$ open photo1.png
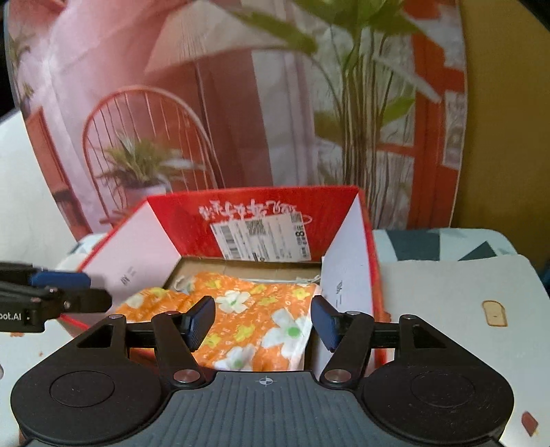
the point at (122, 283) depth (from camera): 30 cm
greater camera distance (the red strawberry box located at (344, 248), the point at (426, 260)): the point at (426, 260)
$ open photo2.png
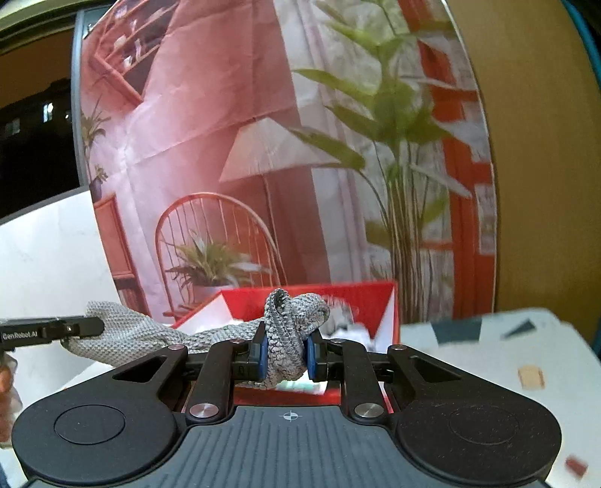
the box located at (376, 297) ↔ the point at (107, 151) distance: 96 cm
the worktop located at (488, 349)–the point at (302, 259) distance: 44 cm
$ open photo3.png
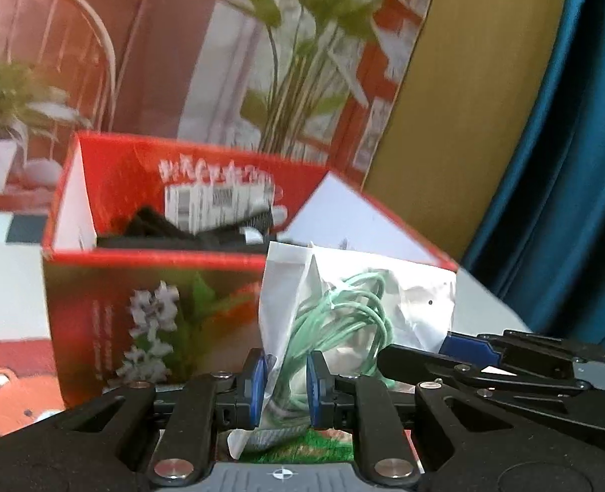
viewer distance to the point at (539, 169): 63 cm
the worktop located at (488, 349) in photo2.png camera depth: 35 cm
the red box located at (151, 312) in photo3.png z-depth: 18 cm
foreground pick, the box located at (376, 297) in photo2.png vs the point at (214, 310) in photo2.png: the box located at (376, 297) in photo2.png
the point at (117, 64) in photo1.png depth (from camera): 40 cm
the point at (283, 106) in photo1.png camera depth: 42 cm
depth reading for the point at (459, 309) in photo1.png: 26 cm
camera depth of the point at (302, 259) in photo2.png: 65 cm
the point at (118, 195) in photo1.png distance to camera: 64 cm
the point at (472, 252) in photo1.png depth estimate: 33 cm
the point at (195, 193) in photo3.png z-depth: 38 cm
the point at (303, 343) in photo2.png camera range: 12 cm
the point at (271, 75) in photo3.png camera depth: 53 cm
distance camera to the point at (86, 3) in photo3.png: 35 cm
